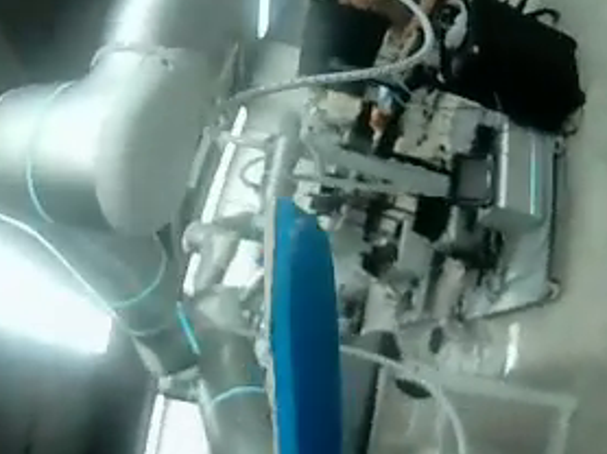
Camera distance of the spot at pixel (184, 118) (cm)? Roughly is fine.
34 cm.
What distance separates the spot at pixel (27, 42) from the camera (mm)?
2712 mm.
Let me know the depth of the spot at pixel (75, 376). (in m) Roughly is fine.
4.19 m.
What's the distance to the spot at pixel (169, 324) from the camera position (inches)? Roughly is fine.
20 in.
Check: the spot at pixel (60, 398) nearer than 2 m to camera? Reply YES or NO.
NO.
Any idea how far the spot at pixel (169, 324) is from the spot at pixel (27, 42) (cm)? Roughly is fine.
323 cm.
